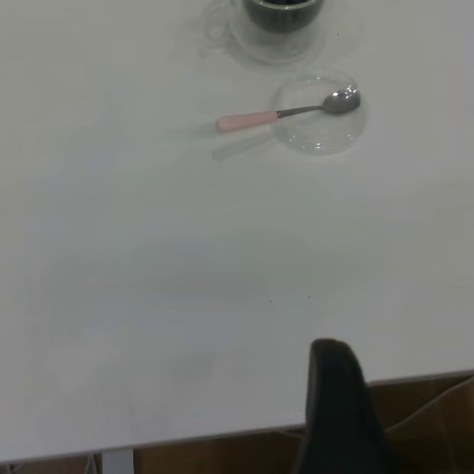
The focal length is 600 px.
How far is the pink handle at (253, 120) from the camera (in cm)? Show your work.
Actual size ≈ 5.6 cm
Opposite edges: (216, 125), (277, 117)
Size in the image = sqrt((277 - 216)^2 + (125 - 117)^2) = 62 px
Distance from the camera = focal length * actual size / size in the image = 600 * 5.6 / 62 = 54.2 cm
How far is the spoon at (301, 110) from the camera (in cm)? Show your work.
Actual size ≈ 13.3 cm
Opposite edges: (219, 130), (359, 97)
Size in the image = sqrt((359 - 219)^2 + (130 - 97)^2) = 144 px
Distance from the camera = focal length * actual size / size in the image = 600 * 13.3 / 144 = 55.4 cm
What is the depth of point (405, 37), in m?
0.596
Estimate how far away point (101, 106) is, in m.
0.571
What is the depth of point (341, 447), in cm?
8.5
